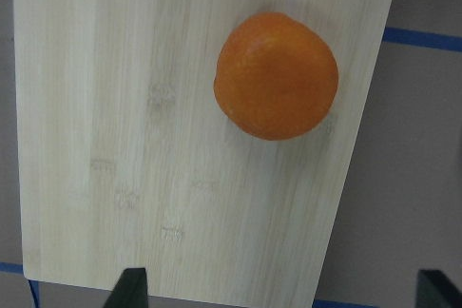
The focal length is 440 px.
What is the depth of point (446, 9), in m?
0.290
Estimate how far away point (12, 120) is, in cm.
32.4
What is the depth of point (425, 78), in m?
0.308
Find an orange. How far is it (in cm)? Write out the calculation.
Pixel: (276, 77)
Edges: (221, 51), (330, 106)
Span in pixels = sqrt((330 - 221)^2 + (106 - 51)^2) = 122 px
True span: about 6.9 cm
Distance from the camera = focal length * true span / span in pixels = 440 * 6.9 / 122 = 24.9 cm
